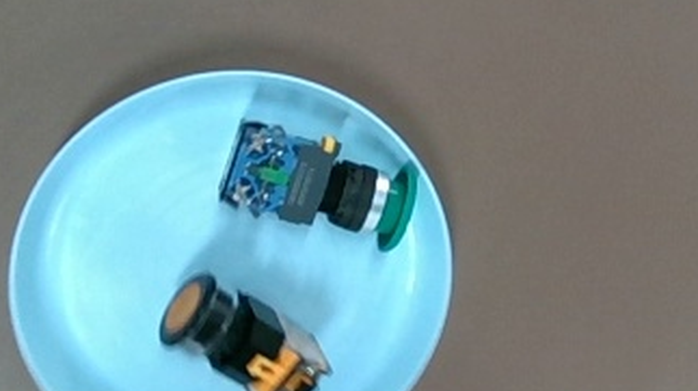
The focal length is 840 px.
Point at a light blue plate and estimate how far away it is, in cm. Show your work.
Pixel: (126, 217)
Edges: (11, 276), (450, 276)
Size in the image = 450 − 11 = 439 px
Real size ≈ 18.5 cm
Depth = focal length × real size / size in the image = 840 × 18.5 / 439 = 35.4 cm
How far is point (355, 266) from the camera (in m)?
0.389
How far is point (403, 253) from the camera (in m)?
0.392
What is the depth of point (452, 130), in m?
0.386
